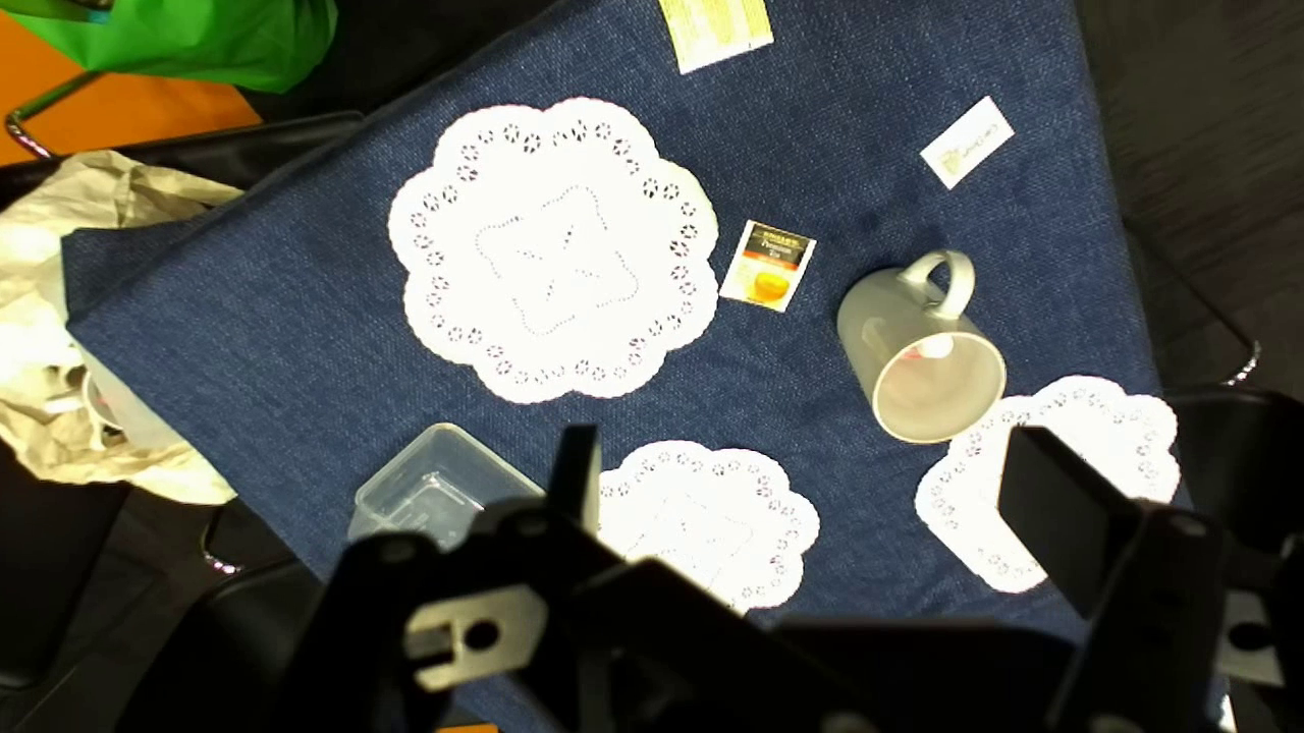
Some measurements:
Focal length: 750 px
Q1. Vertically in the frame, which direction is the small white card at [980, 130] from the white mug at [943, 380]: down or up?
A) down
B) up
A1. B) up

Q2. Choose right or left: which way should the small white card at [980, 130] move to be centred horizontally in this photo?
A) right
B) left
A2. B) left

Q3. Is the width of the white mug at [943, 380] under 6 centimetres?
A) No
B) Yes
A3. A) No

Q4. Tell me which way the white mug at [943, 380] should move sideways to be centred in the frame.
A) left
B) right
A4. A) left

